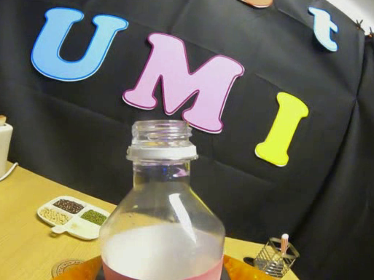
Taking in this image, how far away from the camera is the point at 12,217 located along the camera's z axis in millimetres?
367

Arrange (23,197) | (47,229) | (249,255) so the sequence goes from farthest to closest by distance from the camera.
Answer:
(249,255) → (23,197) → (47,229)

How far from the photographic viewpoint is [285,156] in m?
0.809

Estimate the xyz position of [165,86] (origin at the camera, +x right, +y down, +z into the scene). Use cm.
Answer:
(-6.5, -19.9, 74.7)

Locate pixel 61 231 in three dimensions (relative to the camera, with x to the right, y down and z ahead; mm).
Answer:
(-223, 187, 356)

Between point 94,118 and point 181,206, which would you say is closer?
point 181,206

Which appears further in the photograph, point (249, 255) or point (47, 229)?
point (249, 255)

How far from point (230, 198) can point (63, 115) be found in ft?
2.153

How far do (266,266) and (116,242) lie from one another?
522 millimetres

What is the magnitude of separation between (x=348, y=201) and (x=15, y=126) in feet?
4.215

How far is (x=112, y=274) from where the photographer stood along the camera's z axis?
0.089m

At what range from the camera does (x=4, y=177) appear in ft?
1.726

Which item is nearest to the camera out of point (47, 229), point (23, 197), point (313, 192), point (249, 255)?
point (47, 229)

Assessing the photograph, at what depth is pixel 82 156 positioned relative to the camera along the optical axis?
0.732m

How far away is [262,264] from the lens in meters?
0.485

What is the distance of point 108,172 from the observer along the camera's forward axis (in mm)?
744

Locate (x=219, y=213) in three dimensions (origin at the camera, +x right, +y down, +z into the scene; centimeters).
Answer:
(11.8, 29.2, 79.4)

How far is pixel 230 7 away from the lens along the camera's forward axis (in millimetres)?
764

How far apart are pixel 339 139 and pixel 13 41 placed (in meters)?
1.371

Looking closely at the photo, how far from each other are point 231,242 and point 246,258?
0.096 m

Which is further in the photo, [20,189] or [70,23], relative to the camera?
[70,23]

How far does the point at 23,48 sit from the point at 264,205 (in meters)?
1.126

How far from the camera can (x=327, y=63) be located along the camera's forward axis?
0.824 meters
